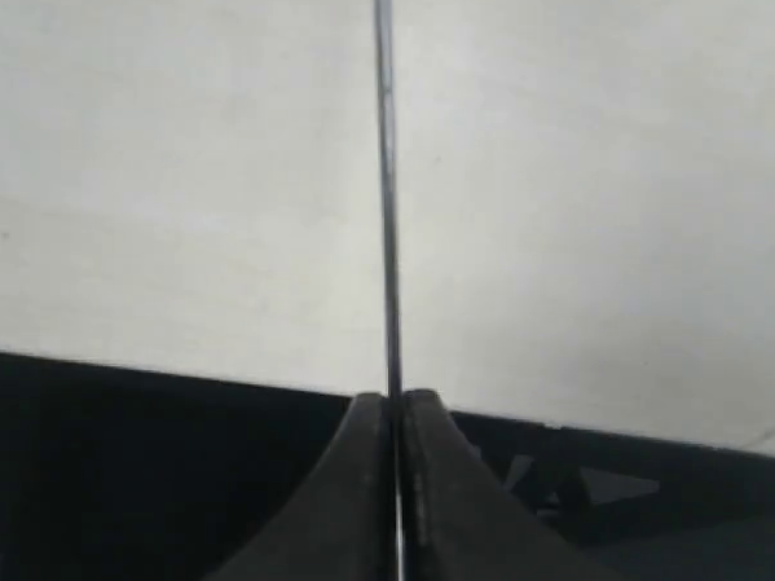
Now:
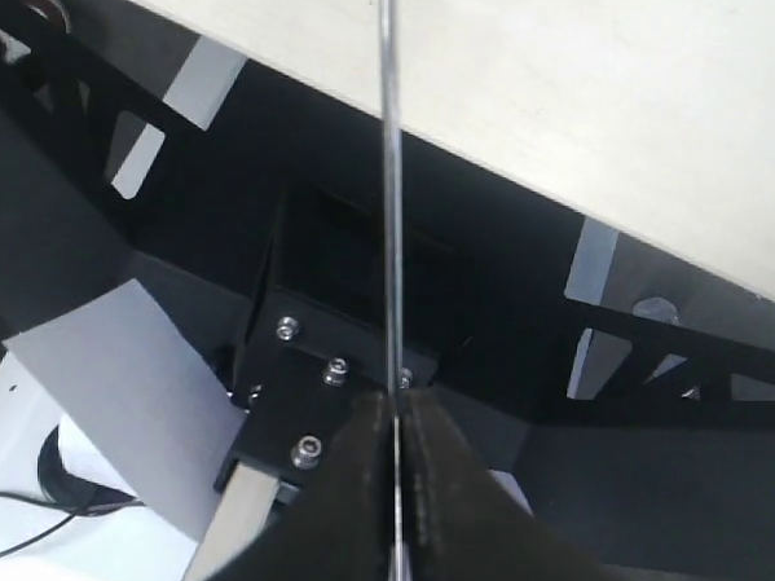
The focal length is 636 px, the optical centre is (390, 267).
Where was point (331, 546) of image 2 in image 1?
on the gripper
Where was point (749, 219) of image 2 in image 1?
[526, 355]
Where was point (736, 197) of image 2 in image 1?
[505, 337]
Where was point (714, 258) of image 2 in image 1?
[505, 401]
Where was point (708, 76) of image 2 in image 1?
[433, 228]
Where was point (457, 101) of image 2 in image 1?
[158, 315]
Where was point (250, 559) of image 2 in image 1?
on the gripper
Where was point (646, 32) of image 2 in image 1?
[351, 199]
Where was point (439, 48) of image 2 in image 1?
[112, 264]
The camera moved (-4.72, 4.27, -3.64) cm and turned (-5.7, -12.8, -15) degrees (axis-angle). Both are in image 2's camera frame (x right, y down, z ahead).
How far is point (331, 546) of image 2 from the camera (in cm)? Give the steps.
In image 1: it moves with the camera, so can't triangulate
Depth ≈ 7.0 cm
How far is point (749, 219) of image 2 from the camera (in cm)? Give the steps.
In image 1: (526, 355)
Lens distortion: small
With the camera's turn undone = (526, 355) rotated by (5.7, 12.8, 15) degrees = (659, 349)
Disparity in y = 349 - 219 = 130 px
Pixels from centre = 349 - 267 = 82 px
Depth = (focal length * move down - pixels from centre * move ahead) / disparity = (636 * 4.27 - 82 * (-3.64)) / 130 = (2715.72 - (-298.48)) / 130 = 3014.2 / 130 = 23.2 cm
